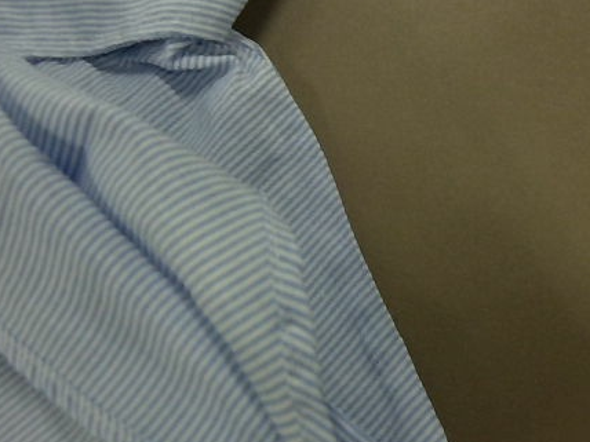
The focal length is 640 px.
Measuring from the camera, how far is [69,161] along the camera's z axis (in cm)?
17.6

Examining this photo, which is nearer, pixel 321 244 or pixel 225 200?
pixel 225 200

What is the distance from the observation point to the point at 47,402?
203mm

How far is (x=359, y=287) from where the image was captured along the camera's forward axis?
19.4 cm

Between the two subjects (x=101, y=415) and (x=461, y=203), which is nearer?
(x=101, y=415)

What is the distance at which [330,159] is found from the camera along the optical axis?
0.208 metres

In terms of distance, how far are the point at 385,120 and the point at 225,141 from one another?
5.2cm

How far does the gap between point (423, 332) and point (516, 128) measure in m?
0.070

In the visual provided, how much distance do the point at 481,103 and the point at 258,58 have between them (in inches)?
2.97

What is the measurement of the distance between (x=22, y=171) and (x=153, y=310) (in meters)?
0.050

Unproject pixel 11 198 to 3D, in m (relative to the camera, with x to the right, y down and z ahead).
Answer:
(-0.074, -0.006, 0.171)

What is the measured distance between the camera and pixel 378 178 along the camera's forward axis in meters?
0.203

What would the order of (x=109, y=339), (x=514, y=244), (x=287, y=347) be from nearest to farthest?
(x=287, y=347) → (x=109, y=339) → (x=514, y=244)

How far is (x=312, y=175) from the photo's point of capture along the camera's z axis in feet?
0.665

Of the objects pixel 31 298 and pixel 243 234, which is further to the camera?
pixel 31 298

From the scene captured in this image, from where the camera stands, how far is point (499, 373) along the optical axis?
188 mm

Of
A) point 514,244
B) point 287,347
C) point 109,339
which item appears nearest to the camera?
point 287,347

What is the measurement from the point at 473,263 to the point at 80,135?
11.8cm

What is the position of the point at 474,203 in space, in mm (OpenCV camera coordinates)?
(56, -6, 195)

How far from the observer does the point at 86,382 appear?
6.85 inches

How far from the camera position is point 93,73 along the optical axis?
22.5 centimetres

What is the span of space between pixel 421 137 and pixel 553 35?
53mm

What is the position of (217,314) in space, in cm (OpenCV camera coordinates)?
(-1.8, 2.2, 15.2)
